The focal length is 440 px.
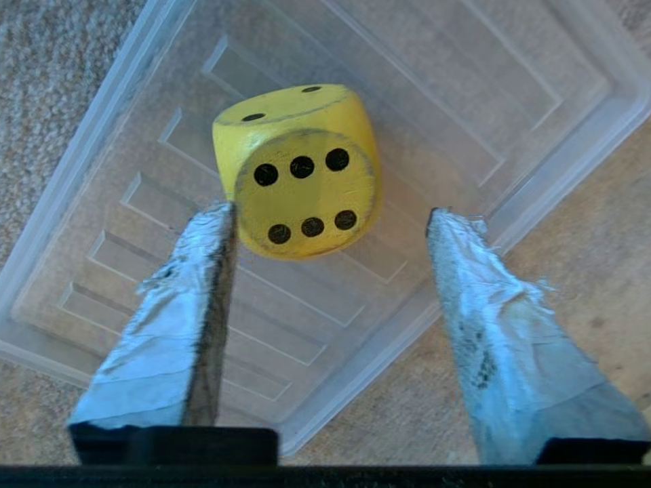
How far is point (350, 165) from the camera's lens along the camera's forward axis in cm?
13.8

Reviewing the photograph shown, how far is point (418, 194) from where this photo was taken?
0.213 metres

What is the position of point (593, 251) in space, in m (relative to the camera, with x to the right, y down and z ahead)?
(0.151, 0.004, 0.256)

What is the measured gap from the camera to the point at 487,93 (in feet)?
0.645

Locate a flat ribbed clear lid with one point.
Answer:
(85, 204)

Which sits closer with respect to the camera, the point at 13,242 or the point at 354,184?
the point at 354,184

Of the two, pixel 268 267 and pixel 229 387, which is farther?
pixel 229 387

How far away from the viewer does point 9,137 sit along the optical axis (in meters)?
0.170

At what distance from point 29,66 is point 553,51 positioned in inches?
8.46

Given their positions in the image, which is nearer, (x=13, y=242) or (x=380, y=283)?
(x=13, y=242)

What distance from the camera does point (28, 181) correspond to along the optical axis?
7.03 inches

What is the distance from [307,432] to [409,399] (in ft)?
0.226

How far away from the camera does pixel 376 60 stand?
181mm

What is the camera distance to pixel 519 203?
8.95 inches

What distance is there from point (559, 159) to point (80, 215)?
0.225 m

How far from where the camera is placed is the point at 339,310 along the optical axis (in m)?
0.236

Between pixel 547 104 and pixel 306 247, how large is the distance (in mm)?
137

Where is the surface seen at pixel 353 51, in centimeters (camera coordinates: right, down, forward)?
(1.1, -7.8, 17.8)
